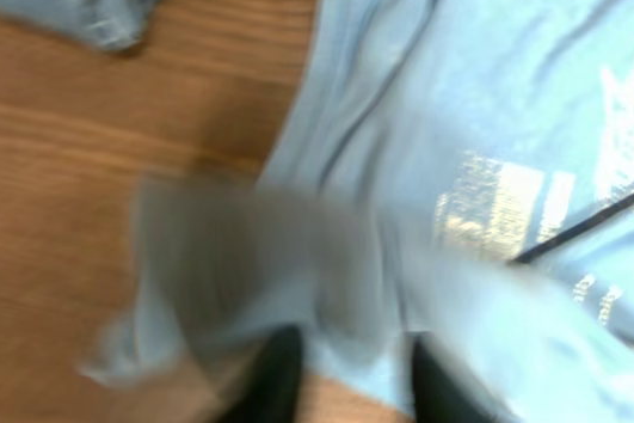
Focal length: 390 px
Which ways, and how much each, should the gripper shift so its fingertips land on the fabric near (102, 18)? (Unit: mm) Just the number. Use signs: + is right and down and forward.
(-107, -73, 109)
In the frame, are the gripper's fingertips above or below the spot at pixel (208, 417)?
above
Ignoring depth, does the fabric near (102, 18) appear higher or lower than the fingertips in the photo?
higher
